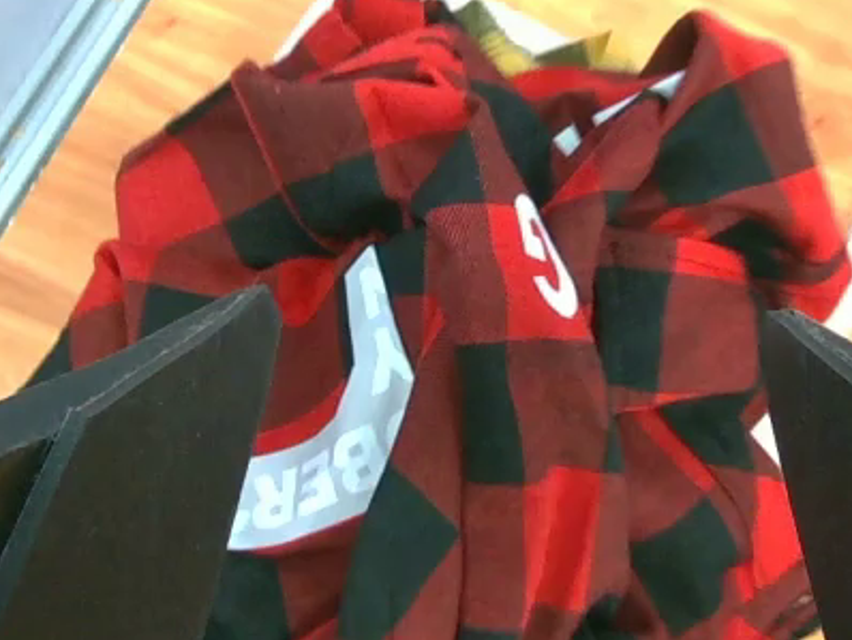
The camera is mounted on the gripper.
Measured along the approach axis, the fingertips are short of the red-and-black plaid shirt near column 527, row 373 by 22 mm.
